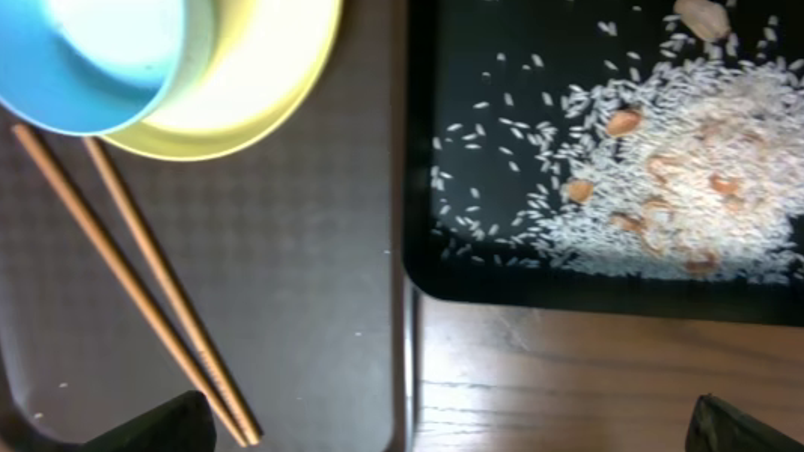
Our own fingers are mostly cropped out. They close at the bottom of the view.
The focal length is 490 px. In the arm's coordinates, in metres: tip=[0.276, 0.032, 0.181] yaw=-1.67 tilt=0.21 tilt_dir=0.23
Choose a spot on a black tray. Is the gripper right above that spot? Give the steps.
Black tray: pixel (464, 27)
Going straight down, the gripper lands at: (469, 243)
Gap right in the image ≈ -0.003 m
Gap up in the image ≈ 0.115 m
Image right, in the arm's axes = (cos(yaw), sin(yaw)) = (cos(-1.67), sin(-1.67)) = (-0.099, -0.995)
Image up, in the arm's axes = (-sin(yaw), cos(yaw)) = (0.995, -0.099)
Move = gap right × image right + gap up × image up = -0.003 × (-0.099, -0.995) + 0.115 × (0.995, -0.099) = (0.115, -0.008) m
Target = tip + move = (0.276, 0.032) + (0.115, -0.008) = (0.391, 0.024) m
Distance to move = √(0.115² + (-0.008)²) = 0.115 m
Lined up (within 0.02 m)? 0.115 ≥ 0.02, so no
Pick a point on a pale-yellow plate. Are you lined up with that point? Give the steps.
Pale-yellow plate: pixel (276, 21)
Going straight down, the gripper lands at: (469, 243)
Gap right in the image ≈ -0.103 m
Gap up in the image ≈ 0.118 m
Image right, in the arm's axes = (cos(yaw), sin(yaw)) = (cos(-1.67), sin(-1.67)) = (-0.099, -0.995)
Image up, in the arm's axes = (-sin(yaw), cos(yaw)) = (0.995, -0.099)
Move = gap right × image right + gap up × image up = -0.103 × (-0.099, -0.995) + 0.118 × (0.995, -0.099) = (0.128, 0.091) m
Target = tip + move = (0.276, 0.032) + (0.128, 0.091) = (0.404, 0.123) m
Distance to move = √(0.128² + 0.091²) = 0.157 m
Lined up (within 0.02 m)? 0.157 ≥ 0.02, so no
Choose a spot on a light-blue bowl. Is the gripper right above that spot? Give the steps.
Light-blue bowl: pixel (85, 56)
Going straight down, the gripper lands at: (469, 243)
Gap right in the image ≈ -0.214 m
Gap up in the image ≈ 0.103 m
Image right, in the arm's axes = (cos(yaw), sin(yaw)) = (cos(-1.67), sin(-1.67)) = (-0.099, -0.995)
Image up, in the arm's axes = (-sin(yaw), cos(yaw)) = (0.995, -0.099)
Move = gap right × image right + gap up × image up = -0.214 × (-0.099, -0.995) + 0.103 × (0.995, -0.099) = (0.124, 0.203) m
Target = tip + move = (0.276, 0.032) + (0.124, 0.203) = (0.400, 0.235) m
Distance to move = √(0.124² + 0.203²) = 0.238 m
Lined up (within 0.02 m)? 0.238 ≥ 0.02, so no
